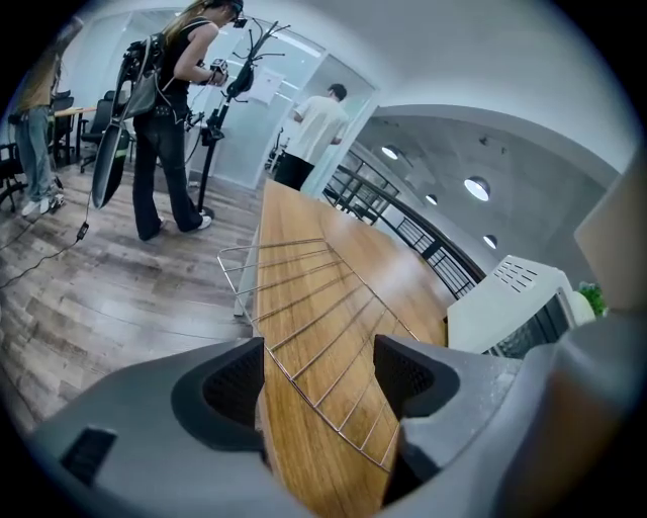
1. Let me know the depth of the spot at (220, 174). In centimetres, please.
186.9 cm
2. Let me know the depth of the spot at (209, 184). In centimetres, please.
167.2 cm
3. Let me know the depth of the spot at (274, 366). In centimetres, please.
11.2 cm
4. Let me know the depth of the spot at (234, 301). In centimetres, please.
87.0 cm
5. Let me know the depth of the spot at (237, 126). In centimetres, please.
149.5 cm
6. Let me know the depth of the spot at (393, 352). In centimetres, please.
6.4 cm
